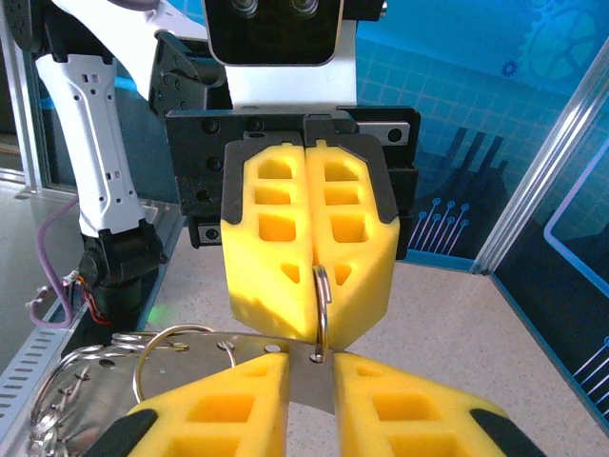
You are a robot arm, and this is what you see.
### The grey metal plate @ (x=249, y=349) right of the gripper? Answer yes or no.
No.

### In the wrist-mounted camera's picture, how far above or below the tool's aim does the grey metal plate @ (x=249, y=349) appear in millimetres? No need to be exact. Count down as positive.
-6

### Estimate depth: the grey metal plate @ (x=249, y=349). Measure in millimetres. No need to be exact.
92

